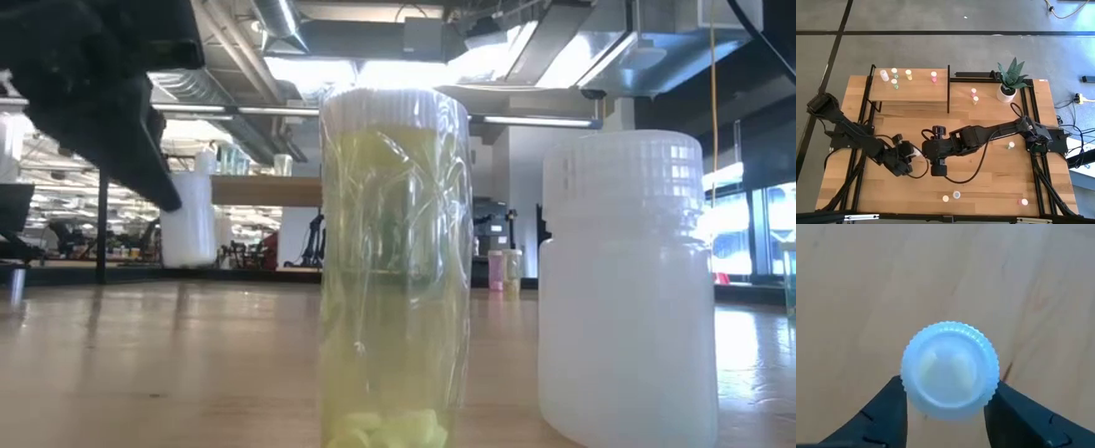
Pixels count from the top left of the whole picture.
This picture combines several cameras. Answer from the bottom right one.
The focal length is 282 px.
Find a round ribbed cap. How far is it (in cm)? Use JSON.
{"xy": [909, 391], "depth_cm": 8.4}
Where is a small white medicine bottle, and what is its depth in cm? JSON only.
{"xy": [948, 369], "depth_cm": 8.2}
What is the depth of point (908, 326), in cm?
19.1
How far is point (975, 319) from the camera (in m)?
0.190
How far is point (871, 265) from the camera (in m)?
0.206
